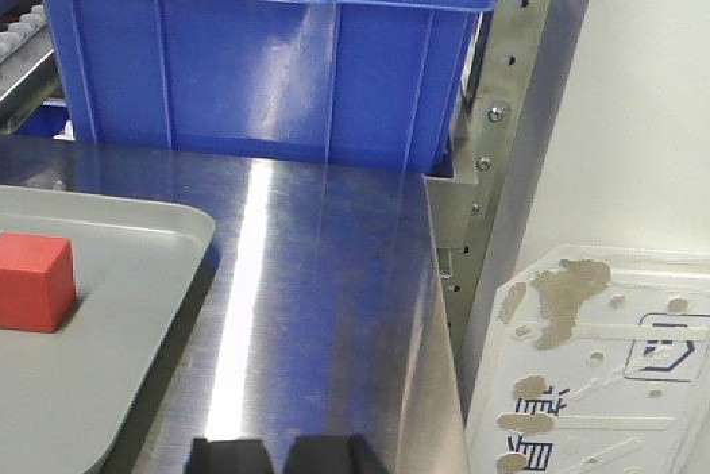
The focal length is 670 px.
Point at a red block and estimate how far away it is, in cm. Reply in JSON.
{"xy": [24, 270], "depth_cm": 31.5}
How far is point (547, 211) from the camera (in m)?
0.78
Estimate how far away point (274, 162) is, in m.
0.55
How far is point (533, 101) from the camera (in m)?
0.76
